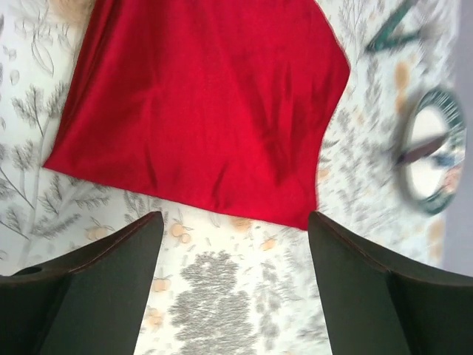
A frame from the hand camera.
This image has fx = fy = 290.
The separation between the fingertips and the red cloth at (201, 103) measures 12.8cm.
